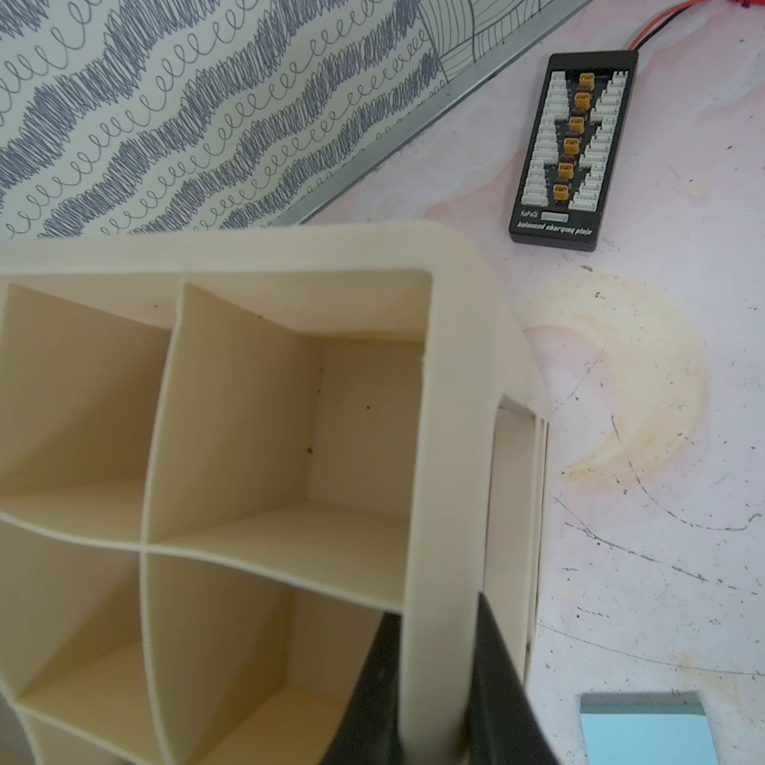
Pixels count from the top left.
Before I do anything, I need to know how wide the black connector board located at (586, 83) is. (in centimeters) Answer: 6.7 cm
